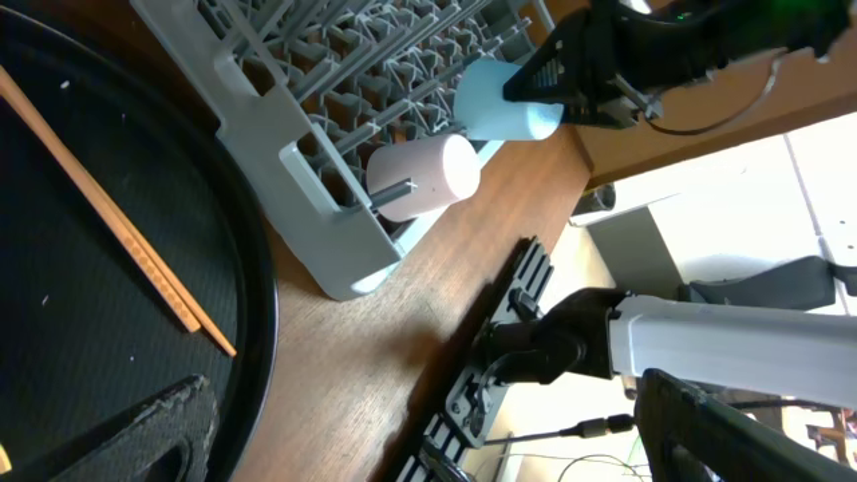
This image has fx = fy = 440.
**Is the chopstick at pixel (192,315) positioned to the left or right of the gripper in this frame?**
left

**How far forward along the gripper's axis does the chopstick at pixel (192,315) sit relative to the gripper's fingertips? No need to be exact.**
about 17 centimetres

